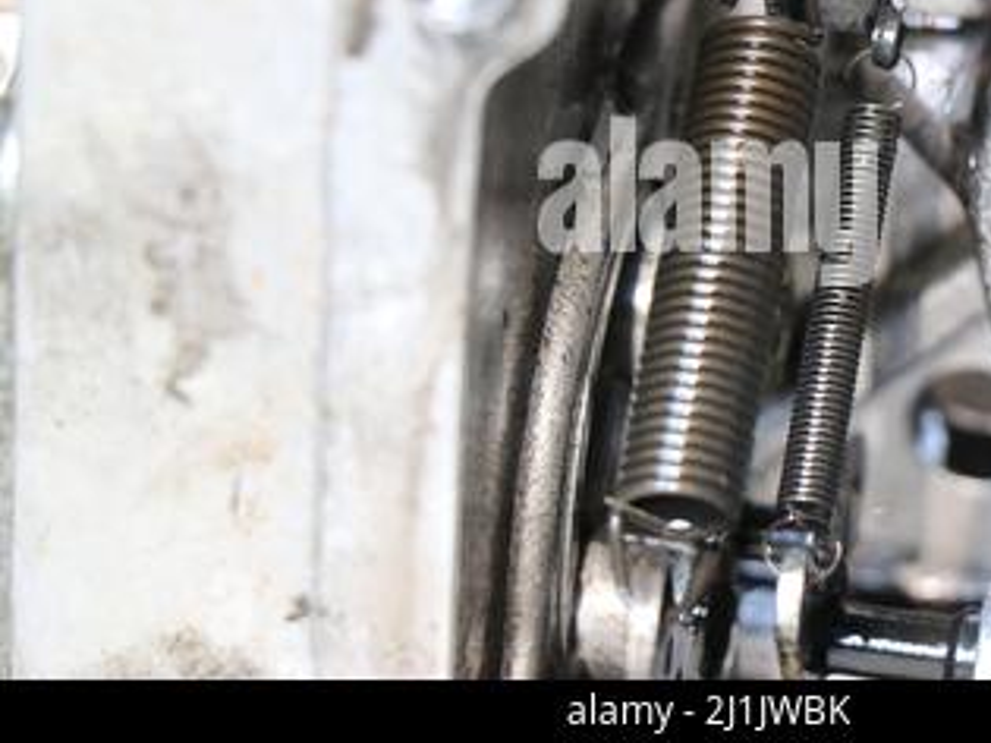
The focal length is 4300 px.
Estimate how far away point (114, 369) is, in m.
0.612
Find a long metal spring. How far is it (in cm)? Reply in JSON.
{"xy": [718, 281], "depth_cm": 63.0}
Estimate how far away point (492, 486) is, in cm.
62.5
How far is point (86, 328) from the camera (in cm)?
61.2
